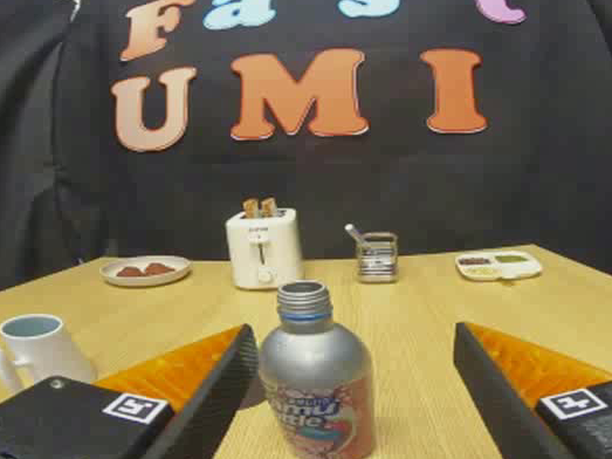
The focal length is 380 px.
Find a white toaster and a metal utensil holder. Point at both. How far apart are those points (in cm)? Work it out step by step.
White toaster: at (262, 247), depth ≈ 66.5 cm
Metal utensil holder: at (377, 257), depth ≈ 68.8 cm
Gap across the image ≈ 21.0 cm
Depth gap = 68.8 - 66.5 = 2.3 cm
Total distance = √(gap across the image² + depth gap²) = √(21.0² + 2.3²) = 21.1 cm
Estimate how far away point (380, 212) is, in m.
0.929
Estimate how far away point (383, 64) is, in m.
0.898
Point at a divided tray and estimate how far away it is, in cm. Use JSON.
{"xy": [497, 265], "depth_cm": 65.9}
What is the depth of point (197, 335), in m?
0.465
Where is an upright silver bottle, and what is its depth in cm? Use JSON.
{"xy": [316, 378], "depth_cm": 17.8}
